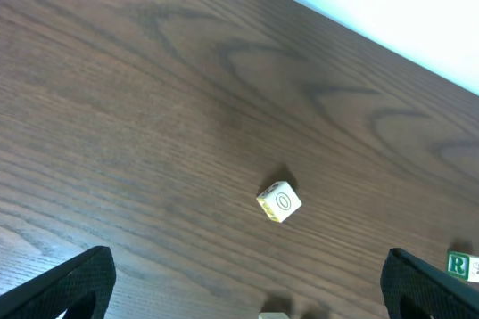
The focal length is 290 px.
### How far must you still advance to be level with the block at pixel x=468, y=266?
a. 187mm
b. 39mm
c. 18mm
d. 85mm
a

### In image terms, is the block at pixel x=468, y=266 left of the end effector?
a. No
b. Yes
a

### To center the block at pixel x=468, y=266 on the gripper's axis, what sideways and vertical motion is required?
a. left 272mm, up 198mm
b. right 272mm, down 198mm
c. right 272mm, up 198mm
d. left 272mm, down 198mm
b

